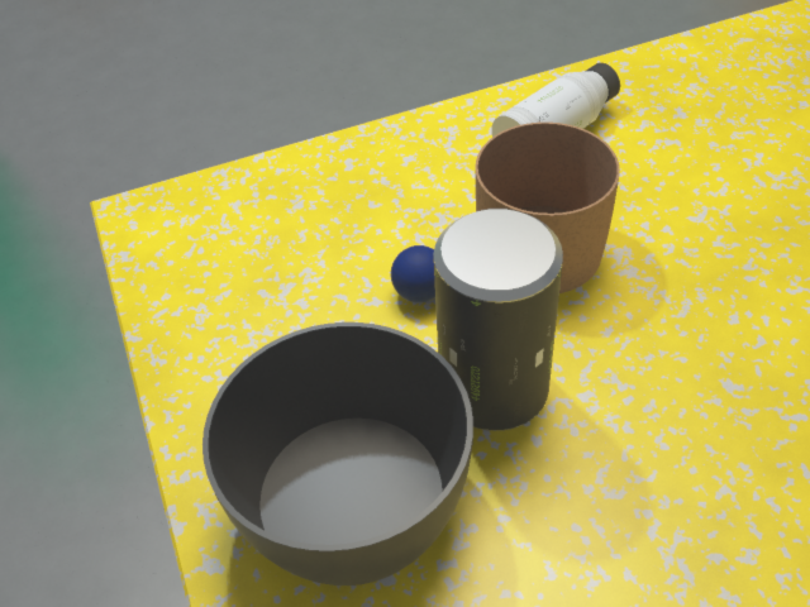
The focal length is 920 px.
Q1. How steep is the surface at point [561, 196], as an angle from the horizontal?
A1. 85 degrees

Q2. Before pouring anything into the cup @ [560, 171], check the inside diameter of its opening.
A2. 0.09m

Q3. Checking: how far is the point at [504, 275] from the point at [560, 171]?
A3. 0.20m

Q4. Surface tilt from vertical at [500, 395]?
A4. 0 degrees

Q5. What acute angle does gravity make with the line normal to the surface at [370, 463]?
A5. 0 degrees

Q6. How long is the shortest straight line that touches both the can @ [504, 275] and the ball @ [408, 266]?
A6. 0.04m

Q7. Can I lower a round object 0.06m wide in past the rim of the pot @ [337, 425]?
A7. yes

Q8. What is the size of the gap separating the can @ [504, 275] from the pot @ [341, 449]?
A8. 0.01m

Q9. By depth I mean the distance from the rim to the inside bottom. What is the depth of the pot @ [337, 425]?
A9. 0.07m

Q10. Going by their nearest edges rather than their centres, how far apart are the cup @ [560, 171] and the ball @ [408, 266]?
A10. 0.03m

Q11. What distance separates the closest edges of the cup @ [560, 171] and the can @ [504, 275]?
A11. 0.05m

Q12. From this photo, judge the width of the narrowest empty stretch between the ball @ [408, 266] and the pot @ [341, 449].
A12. 0.08m

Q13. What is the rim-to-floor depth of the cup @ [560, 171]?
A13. 0.07m

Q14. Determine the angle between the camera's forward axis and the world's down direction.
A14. 42 degrees

